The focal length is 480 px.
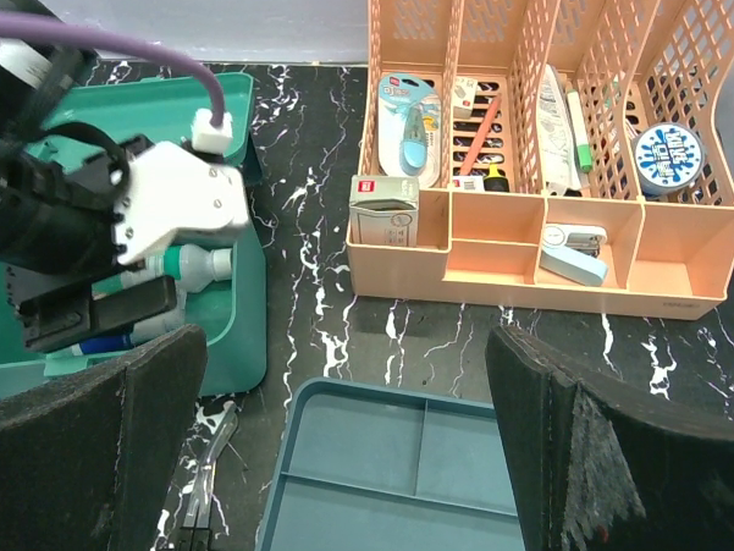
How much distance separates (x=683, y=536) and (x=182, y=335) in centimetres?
11.6

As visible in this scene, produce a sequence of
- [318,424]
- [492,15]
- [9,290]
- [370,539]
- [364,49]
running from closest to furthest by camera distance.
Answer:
[9,290] < [370,539] < [318,424] < [492,15] < [364,49]

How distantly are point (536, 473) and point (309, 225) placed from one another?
0.42 m

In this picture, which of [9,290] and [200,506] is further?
[200,506]

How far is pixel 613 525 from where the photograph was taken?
0.249ft

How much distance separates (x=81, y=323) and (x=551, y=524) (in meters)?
0.28

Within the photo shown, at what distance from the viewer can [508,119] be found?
563mm

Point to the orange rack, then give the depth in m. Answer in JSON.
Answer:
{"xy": [529, 252], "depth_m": 0.418}

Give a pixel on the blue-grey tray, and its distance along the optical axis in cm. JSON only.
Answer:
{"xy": [395, 470], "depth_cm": 38.3}

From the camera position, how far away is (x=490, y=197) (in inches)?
16.06

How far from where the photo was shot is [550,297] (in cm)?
42.8

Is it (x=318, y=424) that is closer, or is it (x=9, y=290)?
(x=9, y=290)

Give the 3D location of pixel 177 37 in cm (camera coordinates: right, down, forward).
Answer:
(-25.4, -31.9, 64.3)

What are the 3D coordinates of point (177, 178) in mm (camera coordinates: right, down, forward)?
(-102, -52, 260)

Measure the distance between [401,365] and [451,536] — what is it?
0.14 meters

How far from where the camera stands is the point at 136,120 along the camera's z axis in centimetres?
49.2

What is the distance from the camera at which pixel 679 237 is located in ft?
1.42

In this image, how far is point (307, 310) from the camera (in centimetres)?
45.6

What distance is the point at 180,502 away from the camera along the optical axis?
378mm
